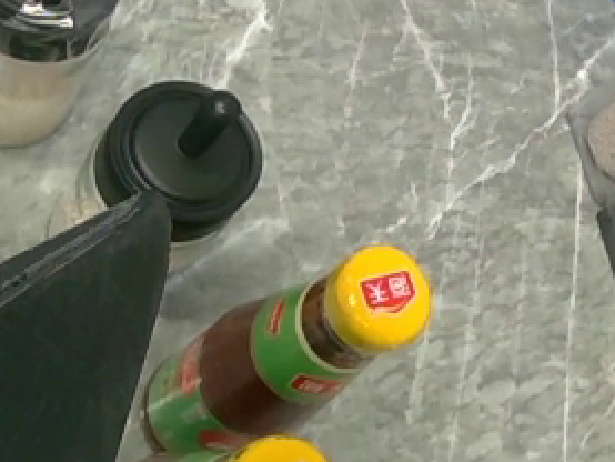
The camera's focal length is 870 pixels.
What is the Euclidean distance between the sauce bottles seen at 280,349 and the spot at pixel 78,123? Answer "unknown" if you can't see it.
Answer:
21.0 cm
